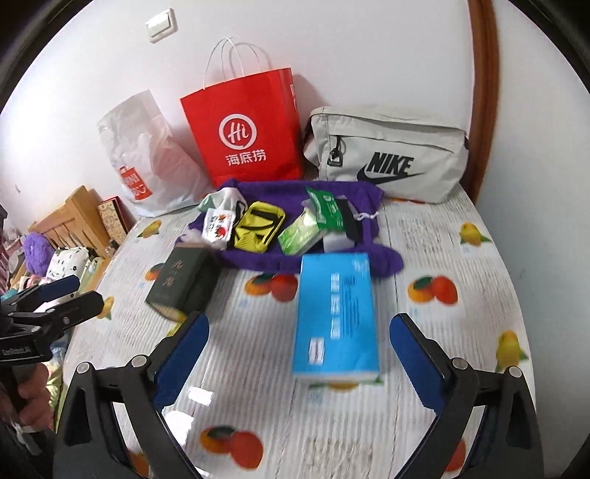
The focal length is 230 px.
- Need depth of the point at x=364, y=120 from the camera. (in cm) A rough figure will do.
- approx. 37 cm
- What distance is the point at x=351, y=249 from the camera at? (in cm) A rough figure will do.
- approx. 35 cm
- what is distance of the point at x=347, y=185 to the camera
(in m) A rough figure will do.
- approx. 0.44 m
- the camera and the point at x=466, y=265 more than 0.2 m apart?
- yes
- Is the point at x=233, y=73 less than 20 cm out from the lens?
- no
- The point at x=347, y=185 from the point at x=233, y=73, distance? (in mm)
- approx. 397 mm
